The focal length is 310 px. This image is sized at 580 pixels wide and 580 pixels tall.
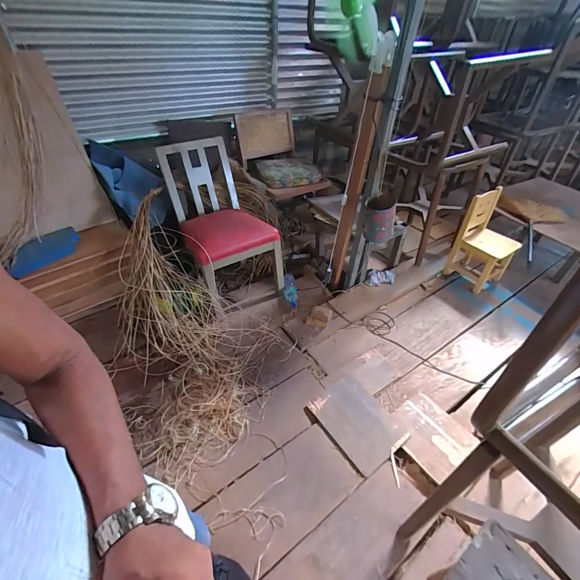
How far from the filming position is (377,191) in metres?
1.598

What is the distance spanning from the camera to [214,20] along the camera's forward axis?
1761 mm

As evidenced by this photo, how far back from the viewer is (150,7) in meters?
1.599

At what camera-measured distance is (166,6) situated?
1.598m

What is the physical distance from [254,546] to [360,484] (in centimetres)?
43.3

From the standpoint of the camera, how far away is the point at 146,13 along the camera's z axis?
1.592 meters

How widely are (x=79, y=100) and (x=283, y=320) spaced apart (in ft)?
6.076

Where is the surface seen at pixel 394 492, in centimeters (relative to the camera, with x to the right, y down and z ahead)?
(39.0, 75.5, 116.3)

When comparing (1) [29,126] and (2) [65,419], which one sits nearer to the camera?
(2) [65,419]

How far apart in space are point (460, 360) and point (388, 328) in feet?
1.301

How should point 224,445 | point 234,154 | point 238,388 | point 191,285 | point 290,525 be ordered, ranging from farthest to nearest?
point 234,154
point 191,285
point 238,388
point 224,445
point 290,525

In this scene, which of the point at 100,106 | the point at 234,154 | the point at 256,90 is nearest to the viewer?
the point at 100,106

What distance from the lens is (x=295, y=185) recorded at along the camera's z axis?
223.1 cm

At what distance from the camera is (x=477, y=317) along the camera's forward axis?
1.913 m

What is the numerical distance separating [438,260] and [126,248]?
2048 mm

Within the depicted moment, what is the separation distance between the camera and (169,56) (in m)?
1.834

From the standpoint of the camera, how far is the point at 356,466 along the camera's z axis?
49.34 inches

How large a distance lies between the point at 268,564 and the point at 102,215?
2.018m

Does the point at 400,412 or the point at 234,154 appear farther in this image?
the point at 234,154

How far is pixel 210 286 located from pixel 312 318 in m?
0.597

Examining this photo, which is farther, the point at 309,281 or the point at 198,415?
the point at 309,281

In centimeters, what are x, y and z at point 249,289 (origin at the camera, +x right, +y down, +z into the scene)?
(-26.3, -0.2, 203.3)

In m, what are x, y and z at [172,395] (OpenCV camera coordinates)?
(-0.555, 0.498, 1.471)
